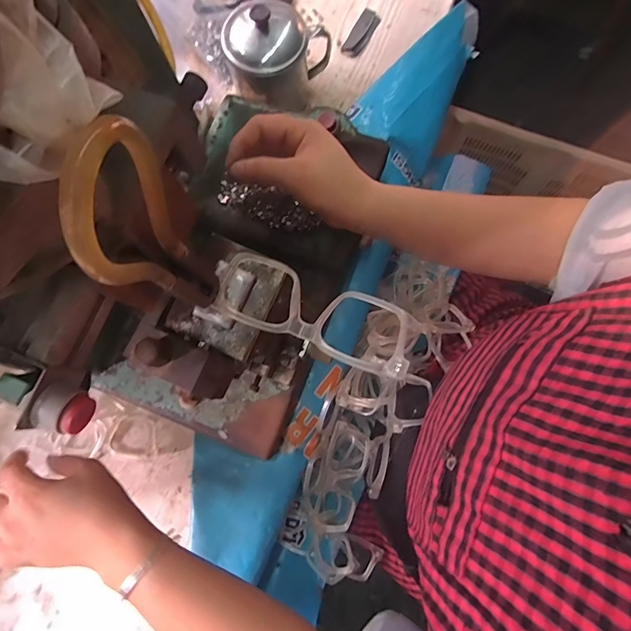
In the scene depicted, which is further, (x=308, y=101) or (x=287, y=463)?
(x=308, y=101)

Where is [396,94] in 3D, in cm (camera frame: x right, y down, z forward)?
(9.7, -26.6, 48.6)

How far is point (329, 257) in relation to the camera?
0.42 meters

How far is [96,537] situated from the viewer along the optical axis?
0.32m

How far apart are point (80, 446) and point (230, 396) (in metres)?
0.19

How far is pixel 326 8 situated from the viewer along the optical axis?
0.55 metres

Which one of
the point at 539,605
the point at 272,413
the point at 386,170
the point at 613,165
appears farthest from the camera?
the point at 613,165

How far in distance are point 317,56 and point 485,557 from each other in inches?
22.66

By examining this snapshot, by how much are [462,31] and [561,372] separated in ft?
1.59

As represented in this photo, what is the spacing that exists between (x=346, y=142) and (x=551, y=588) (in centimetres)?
40.2

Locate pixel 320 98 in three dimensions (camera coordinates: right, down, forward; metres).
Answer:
(0.006, -0.283, 0.526)

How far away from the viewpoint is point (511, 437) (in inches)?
10.20

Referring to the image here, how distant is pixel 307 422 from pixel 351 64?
458 mm

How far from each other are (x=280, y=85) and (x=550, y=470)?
1.567 ft

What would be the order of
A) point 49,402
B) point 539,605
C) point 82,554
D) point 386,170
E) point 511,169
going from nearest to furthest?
1. point 49,402
2. point 539,605
3. point 82,554
4. point 386,170
5. point 511,169

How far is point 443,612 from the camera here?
261 millimetres

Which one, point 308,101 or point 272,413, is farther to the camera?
point 308,101

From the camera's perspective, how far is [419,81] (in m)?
0.50

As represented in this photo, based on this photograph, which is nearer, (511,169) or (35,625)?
(35,625)

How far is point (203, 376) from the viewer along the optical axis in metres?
0.28

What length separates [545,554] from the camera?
0.716 feet

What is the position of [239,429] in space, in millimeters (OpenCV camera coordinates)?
(-76, 114, 402)

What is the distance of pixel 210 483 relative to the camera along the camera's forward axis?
0.43 m
